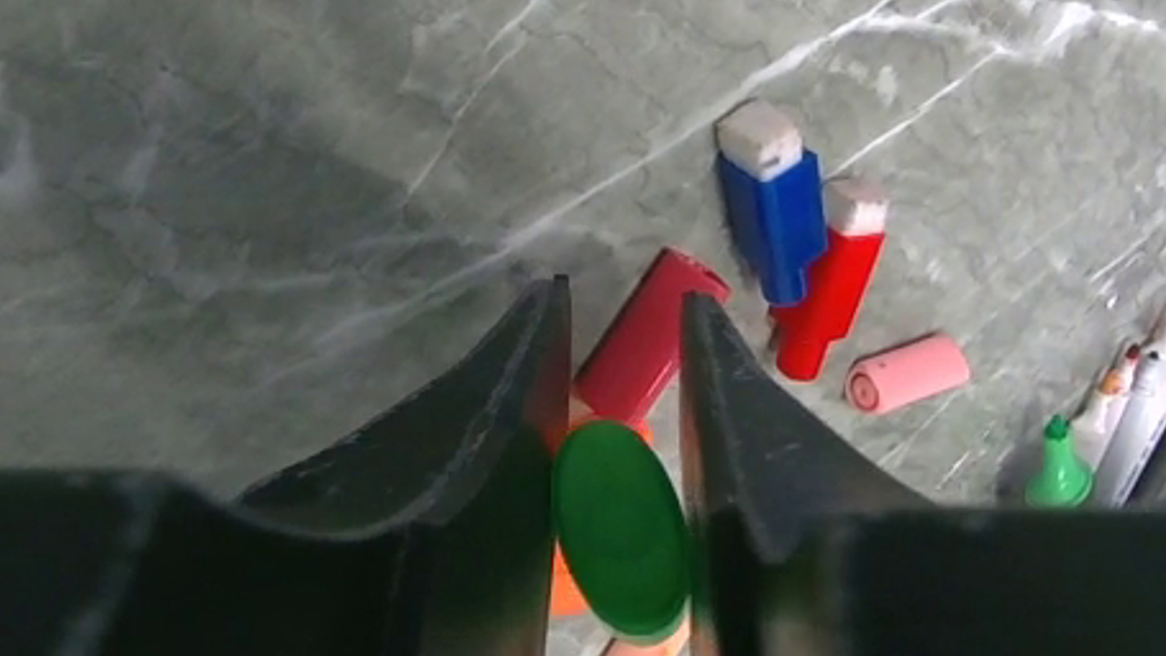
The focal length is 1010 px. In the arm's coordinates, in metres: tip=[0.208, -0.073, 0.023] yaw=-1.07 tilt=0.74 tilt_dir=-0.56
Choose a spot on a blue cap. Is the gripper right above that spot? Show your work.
Blue cap: pixel (770, 213)
Going straight down, the gripper lands at: (570, 259)
Offset right in the picture ≈ 0.031 m
Offset up in the picture ≈ 0.002 m
Picture right, in the arm's axes = (cos(yaw), sin(yaw)) = (cos(-1.07), sin(-1.07)) = (0.480, -0.877)
Picture up, in the arm's axes = (-sin(yaw), cos(yaw)) = (0.877, 0.480)
Move = offset right * picture right + offset up * picture up = 0.031 * (0.480, -0.877) + 0.002 * (0.877, 0.480) = (0.017, -0.026) m
New position = tip + move = (0.208, -0.073) + (0.017, -0.026) = (0.225, -0.099) m
Distance to move = sqrt(0.017^2 + (-0.026)^2) = 0.031 m
Lined up (within 0.02 m)? 0.031 >= 0.02, so no
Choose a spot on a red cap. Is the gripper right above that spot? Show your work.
Red cap: pixel (654, 329)
Going straight down, the gripper lands at: (570, 259)
Offset right in the picture ≈ 0.011 m
Offset up in the picture ≈ -0.017 m
Picture right, in the arm's axes = (cos(yaw), sin(yaw)) = (cos(-1.07), sin(-1.07)) = (0.480, -0.877)
Picture up, in the arm's axes = (-sin(yaw), cos(yaw)) = (0.877, 0.480)
Move = offset right * picture right + offset up * picture up = 0.011 * (0.480, -0.877) + (-0.017) * (0.877, 0.480) = (-0.010, -0.018) m
New position = tip + move = (0.208, -0.073) + (-0.010, -0.018) = (0.198, -0.091) m
Distance to move = sqrt((-0.010)^2 + (-0.018)^2) = 0.021 m
Lined up (within 0.02 m)? 0.021 >= 0.02, so no
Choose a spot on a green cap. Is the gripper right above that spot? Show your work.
Green cap: pixel (626, 531)
Going straight down, the gripper lands at: (570, 259)
Offset right in the picture ≈ -0.022 m, ignoring height (the point only appears right of the landing spot because of the viewpoint)
Offset up in the picture ≈ -0.005 m
Picture right, in the arm's axes = (cos(yaw), sin(yaw)) = (cos(-1.07), sin(-1.07)) = (0.480, -0.877)
Picture up, in the arm's axes = (-sin(yaw), cos(yaw)) = (0.877, 0.480)
Move = offset right * picture right + offset up * picture up = -0.022 * (0.480, -0.877) + (-0.005) * (0.877, 0.480) = (-0.015, 0.017) m
New position = tip + move = (0.208, -0.073) + (-0.015, 0.017) = (0.193, -0.056) m
Distance to move = sqrt((-0.015)^2 + 0.017^2) = 0.023 m
Lined up (within 0.02 m)? 0.023 >= 0.02, so no
